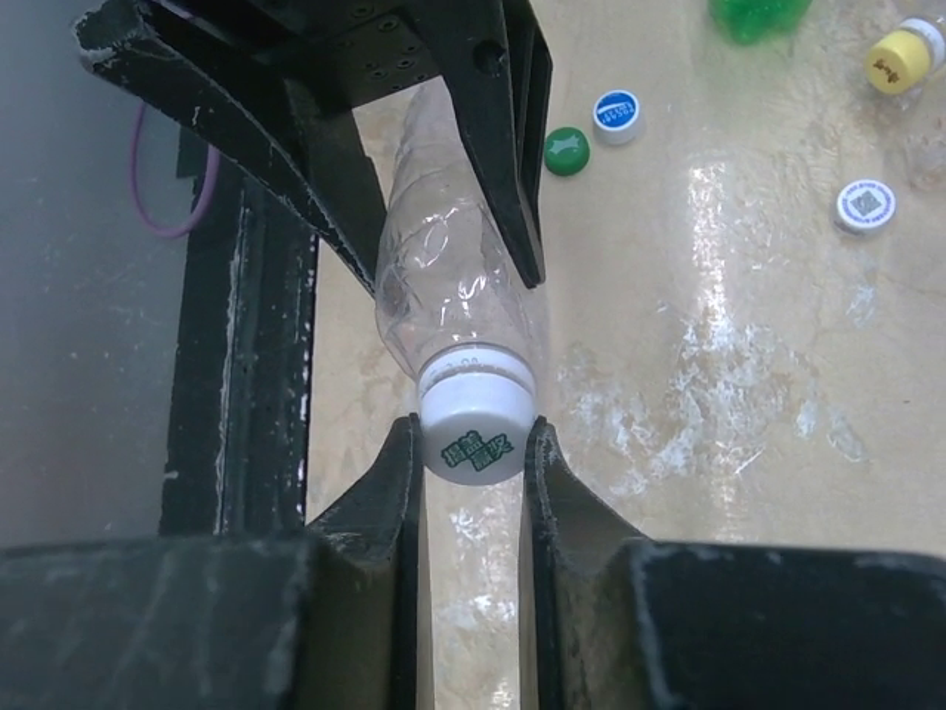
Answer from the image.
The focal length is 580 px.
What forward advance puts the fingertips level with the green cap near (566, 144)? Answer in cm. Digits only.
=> 26.3
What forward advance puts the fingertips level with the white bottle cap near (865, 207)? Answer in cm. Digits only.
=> 18.8
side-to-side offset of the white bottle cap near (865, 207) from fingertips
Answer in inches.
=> right: 8.3
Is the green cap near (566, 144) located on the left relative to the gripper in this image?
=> No.
